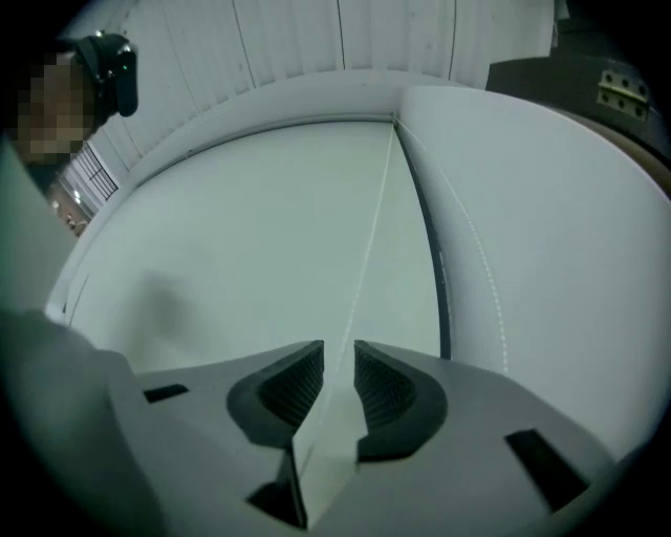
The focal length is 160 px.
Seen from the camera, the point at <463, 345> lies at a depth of 6.2 inches.
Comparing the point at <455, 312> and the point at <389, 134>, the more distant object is the point at <389, 134>.
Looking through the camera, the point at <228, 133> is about 33.0 inches away.
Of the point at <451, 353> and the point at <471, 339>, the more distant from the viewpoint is the point at <451, 353>.
